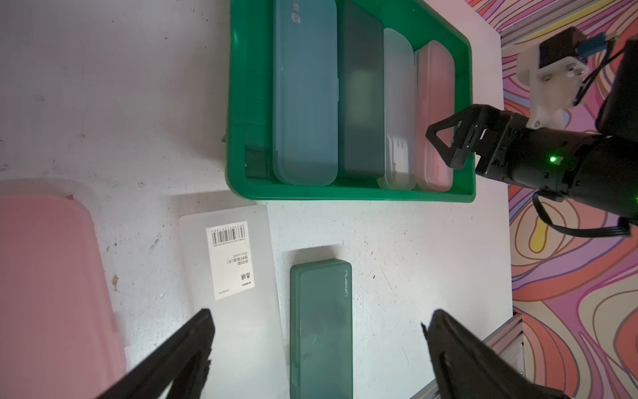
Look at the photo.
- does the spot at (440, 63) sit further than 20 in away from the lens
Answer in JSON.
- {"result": false}
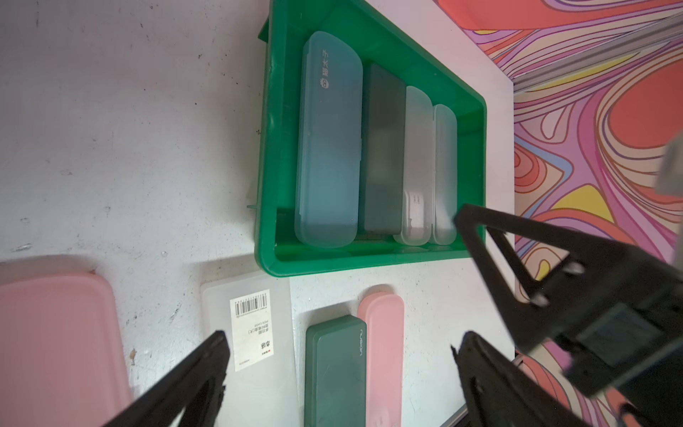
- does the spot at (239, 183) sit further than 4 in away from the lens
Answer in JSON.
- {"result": true}
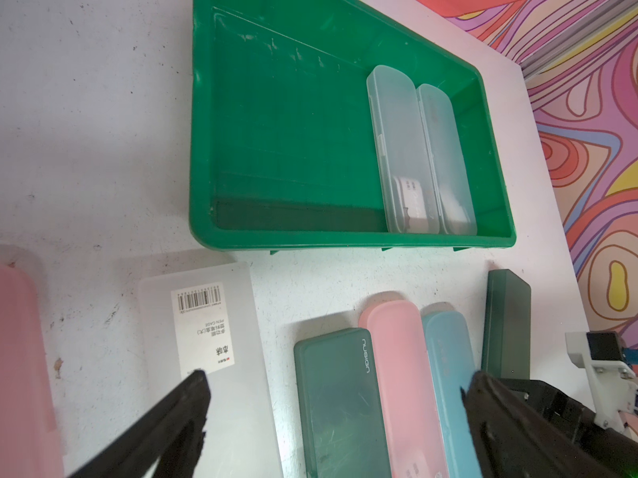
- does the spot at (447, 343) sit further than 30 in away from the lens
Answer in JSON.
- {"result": false}
